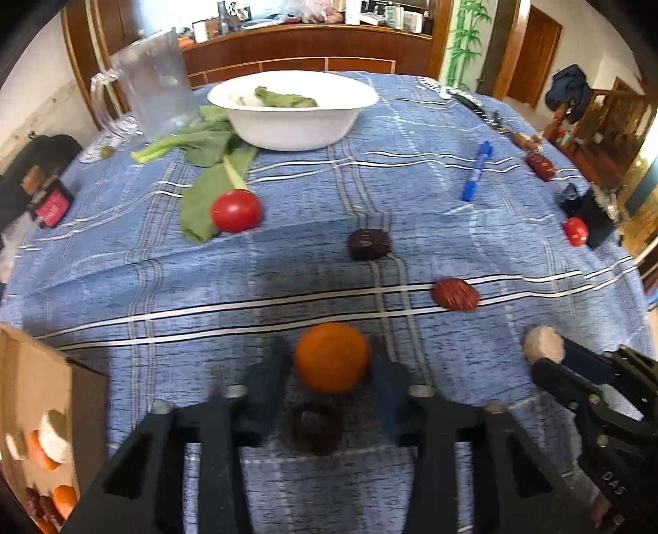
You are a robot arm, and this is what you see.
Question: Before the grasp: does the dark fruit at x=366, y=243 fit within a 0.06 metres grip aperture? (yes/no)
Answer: Yes

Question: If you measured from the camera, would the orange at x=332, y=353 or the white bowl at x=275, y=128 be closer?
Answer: orange

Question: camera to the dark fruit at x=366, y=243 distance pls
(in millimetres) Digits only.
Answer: 143

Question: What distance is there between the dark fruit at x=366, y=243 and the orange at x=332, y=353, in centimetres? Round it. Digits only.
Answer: 7

